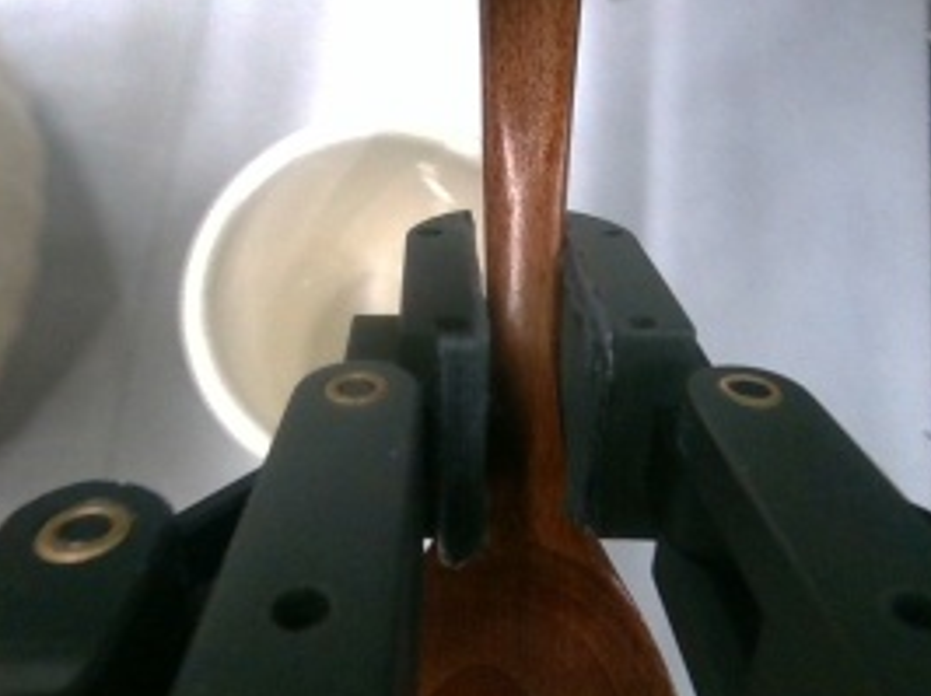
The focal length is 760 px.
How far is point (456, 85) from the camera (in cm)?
20.5
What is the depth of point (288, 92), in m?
0.205
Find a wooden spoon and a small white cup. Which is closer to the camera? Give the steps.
Wooden spoon: pixel (505, 648), depth ≈ 9.5 cm
Small white cup: pixel (295, 250), depth ≈ 14.3 cm
Comparison: 9.5 < 14.3
Answer: wooden spoon
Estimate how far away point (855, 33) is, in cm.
20.8
